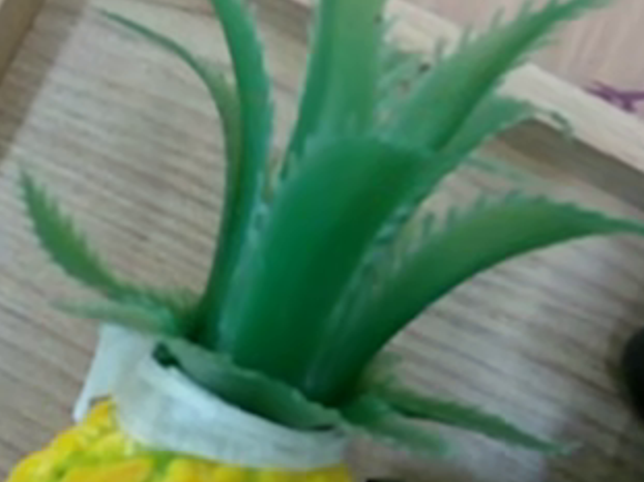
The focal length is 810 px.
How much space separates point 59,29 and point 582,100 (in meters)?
0.094

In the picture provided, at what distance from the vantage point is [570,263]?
0.498 feet

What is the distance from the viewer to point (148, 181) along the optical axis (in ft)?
0.481

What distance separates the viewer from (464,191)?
15.2 cm

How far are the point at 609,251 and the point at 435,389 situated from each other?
0.041 m

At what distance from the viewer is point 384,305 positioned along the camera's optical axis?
0.100 metres

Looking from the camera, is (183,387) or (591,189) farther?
(591,189)

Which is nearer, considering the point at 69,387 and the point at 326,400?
the point at 326,400

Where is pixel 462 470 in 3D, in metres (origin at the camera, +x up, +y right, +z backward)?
(-0.042, 0.025, -0.145)

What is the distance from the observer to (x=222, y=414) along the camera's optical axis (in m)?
0.094

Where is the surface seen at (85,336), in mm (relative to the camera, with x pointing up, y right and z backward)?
(-17, -43, -142)

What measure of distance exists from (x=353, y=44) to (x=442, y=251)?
0.089 feet

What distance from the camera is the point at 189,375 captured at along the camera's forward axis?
97 millimetres

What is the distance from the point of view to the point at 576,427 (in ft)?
0.485

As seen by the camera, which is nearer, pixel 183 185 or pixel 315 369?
pixel 315 369

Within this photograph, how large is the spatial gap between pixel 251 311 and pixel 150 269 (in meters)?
0.053

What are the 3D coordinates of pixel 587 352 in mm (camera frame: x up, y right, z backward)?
(-21, 48, -150)

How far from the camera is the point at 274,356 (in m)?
0.098

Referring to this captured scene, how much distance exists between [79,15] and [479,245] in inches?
3.60

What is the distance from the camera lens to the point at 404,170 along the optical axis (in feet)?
0.295

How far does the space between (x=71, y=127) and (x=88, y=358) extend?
4.3 centimetres
